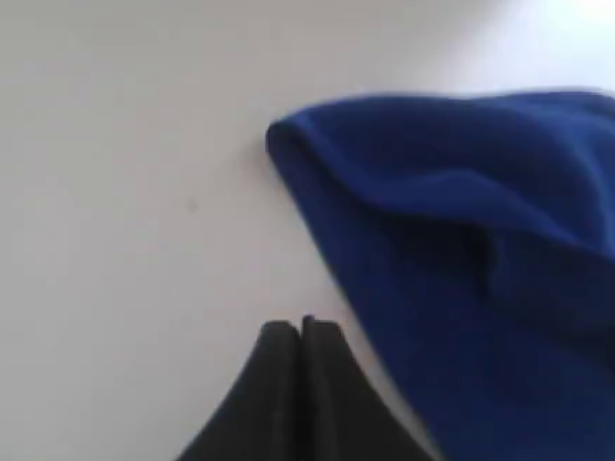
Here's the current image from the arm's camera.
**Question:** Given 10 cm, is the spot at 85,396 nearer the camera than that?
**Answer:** no

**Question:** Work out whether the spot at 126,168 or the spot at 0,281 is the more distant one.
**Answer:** the spot at 126,168

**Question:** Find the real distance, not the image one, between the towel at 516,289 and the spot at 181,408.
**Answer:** 13.4 cm

